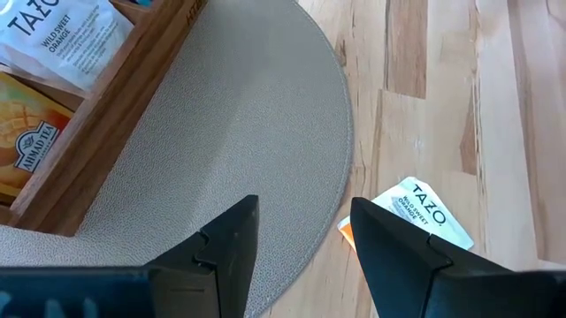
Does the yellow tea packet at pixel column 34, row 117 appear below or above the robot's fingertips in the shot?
above

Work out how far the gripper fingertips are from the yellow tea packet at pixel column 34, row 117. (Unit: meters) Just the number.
0.186

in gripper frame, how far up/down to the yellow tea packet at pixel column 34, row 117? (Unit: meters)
up 0.021

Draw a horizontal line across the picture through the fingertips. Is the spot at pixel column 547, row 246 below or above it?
below

